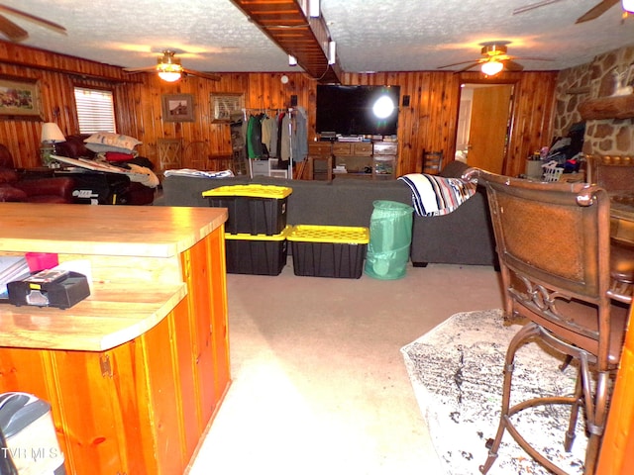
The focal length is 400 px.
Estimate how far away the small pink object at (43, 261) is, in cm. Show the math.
Endpoints: (27, 263), (58, 256)
Real size ≈ 9.7 cm
Size in pixels = √((58 − 27)² + (263 − 256)²) = 32 px
Depth = focal length × real size ÷ size in pixels = 400 × 9.7 ÷ 32 = 121.2 cm
